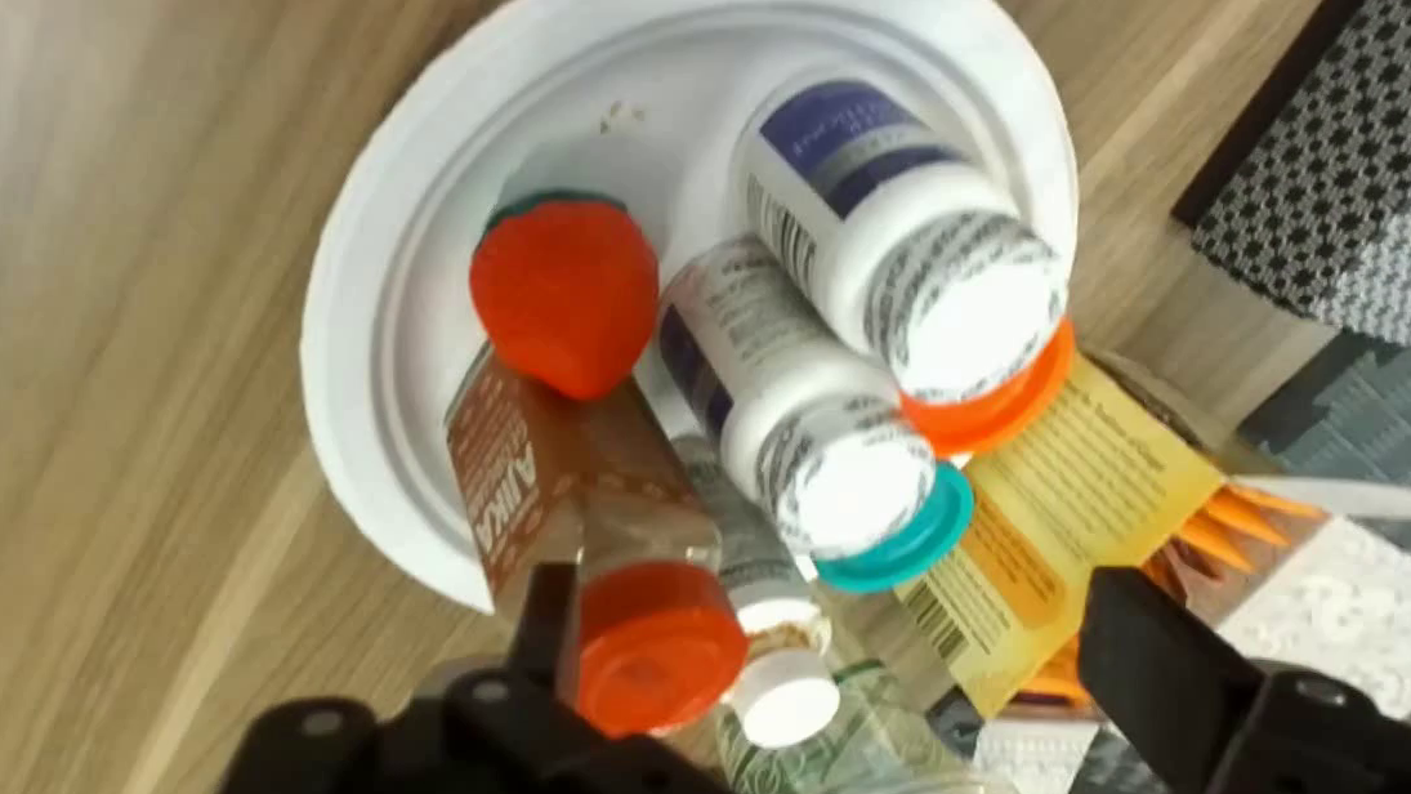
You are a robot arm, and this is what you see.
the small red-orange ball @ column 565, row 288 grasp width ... 1.7 in
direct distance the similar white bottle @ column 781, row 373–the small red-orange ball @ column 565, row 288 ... 2.1 in
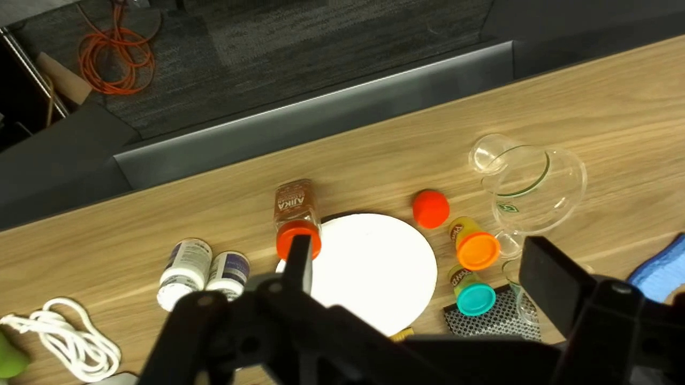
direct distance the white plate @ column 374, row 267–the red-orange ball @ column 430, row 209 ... 4.9 in
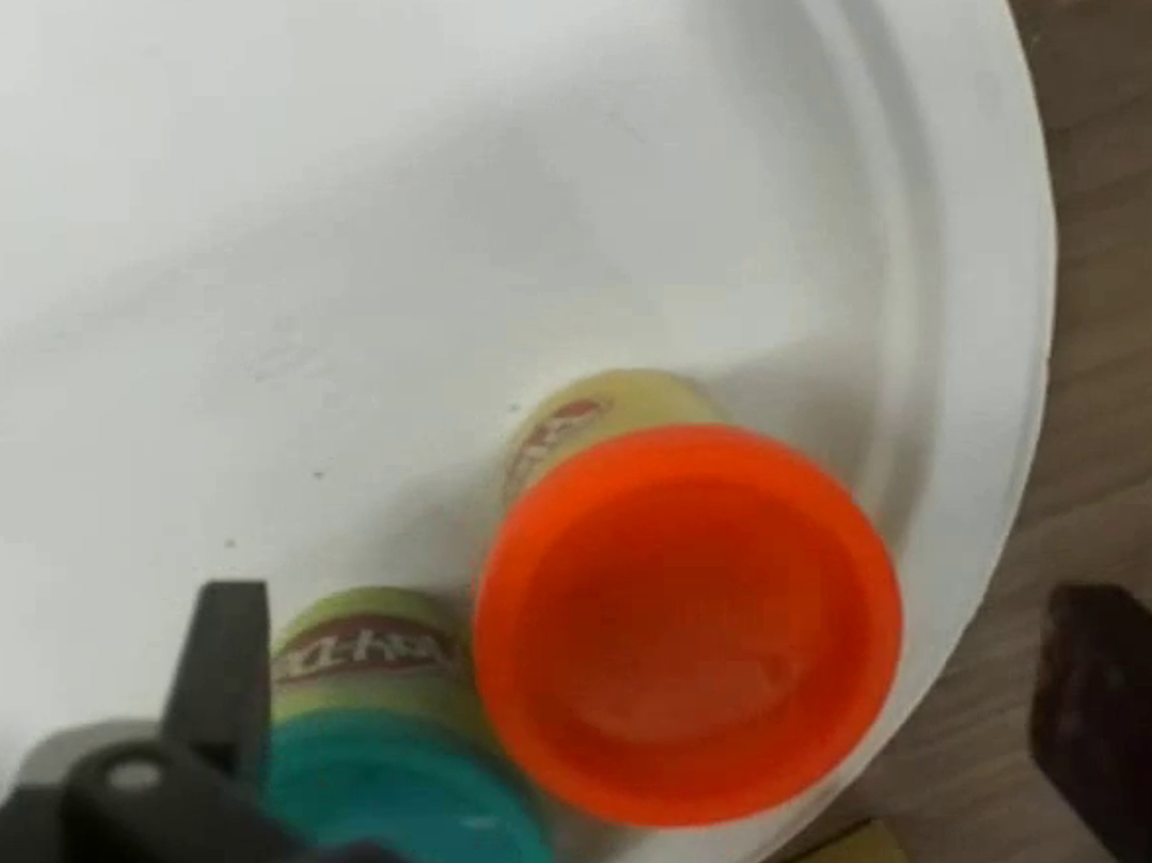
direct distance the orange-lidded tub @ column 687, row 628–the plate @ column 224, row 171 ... 3.6 in
